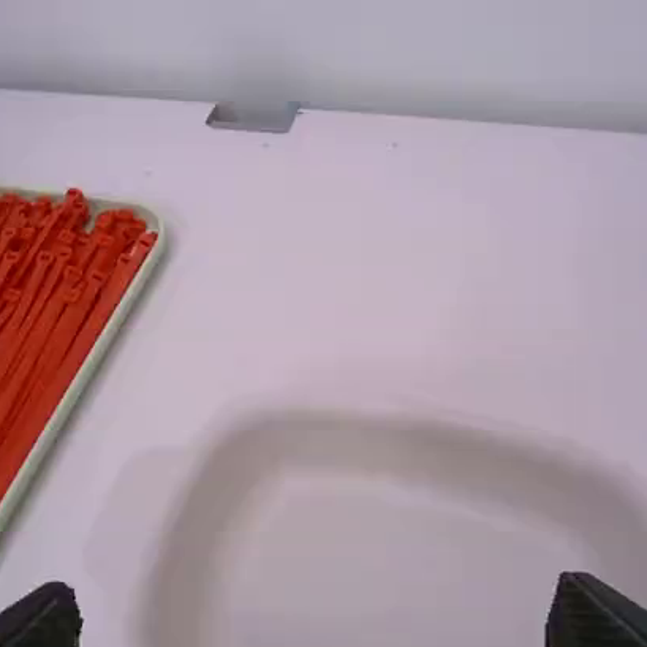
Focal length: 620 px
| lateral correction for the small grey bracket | Left |
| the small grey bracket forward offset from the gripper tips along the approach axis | 43.5 centimeters |
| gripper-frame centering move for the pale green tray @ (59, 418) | 12.6 centimeters to the left; 7.5 centimeters down |
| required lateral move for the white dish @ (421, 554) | Right |
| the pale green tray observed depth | 30.6 centimeters |
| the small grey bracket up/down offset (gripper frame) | 5.3 centimeters up |
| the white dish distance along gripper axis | 13.3 centimeters |
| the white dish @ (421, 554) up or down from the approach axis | Down |
